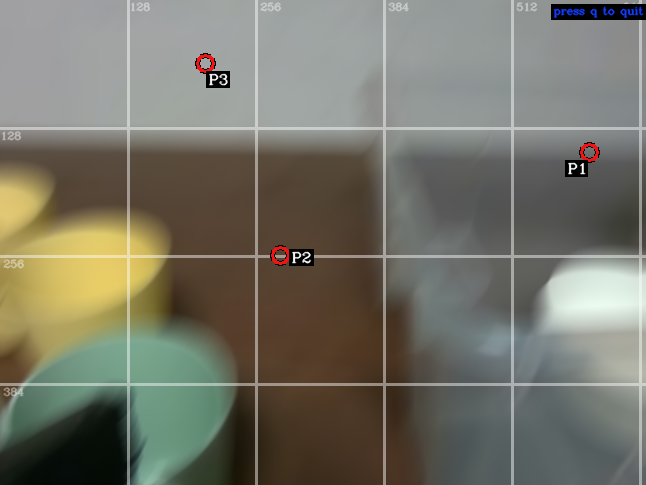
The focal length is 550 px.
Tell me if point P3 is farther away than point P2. yes
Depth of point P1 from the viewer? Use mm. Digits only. 393
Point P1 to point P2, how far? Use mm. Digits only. 246
